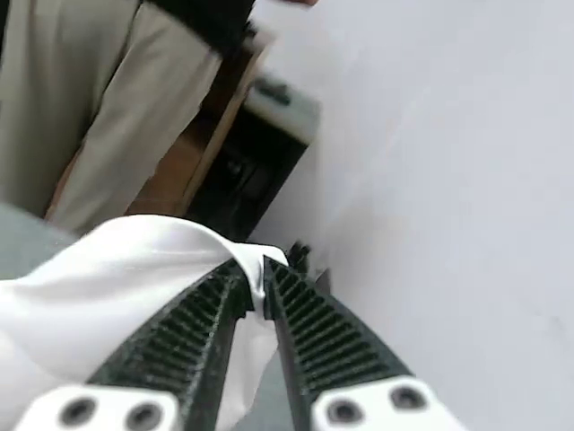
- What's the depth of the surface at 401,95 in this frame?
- 1.139 metres
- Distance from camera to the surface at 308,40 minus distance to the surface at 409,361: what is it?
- 0.543 metres
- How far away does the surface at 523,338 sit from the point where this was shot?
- 0.541 metres
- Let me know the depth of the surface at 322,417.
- 0.074 metres
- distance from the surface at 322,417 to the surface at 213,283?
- 0.053 metres
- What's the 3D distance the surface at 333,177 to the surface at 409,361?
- 0.709 metres
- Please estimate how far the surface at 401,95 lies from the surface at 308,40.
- 0.348 metres
